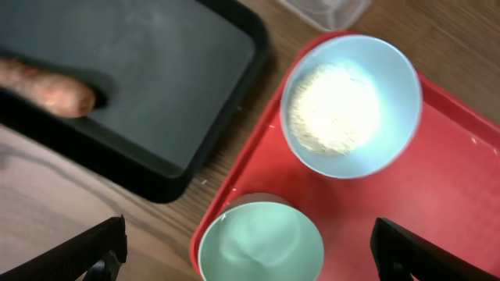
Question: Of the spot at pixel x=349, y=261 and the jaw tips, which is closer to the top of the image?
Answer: The jaw tips.

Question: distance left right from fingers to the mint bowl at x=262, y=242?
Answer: 1.4 cm to the right.

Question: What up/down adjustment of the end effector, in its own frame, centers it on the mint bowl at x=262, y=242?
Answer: 15.7 cm down.

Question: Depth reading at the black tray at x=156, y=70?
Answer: Roughly 24.0 cm.

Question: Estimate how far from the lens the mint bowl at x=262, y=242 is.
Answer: Roughly 28.7 cm.

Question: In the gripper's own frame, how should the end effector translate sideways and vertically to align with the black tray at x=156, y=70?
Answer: 8.9 cm to the left; 2.7 cm up.

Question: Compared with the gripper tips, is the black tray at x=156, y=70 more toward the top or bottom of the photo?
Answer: Top.

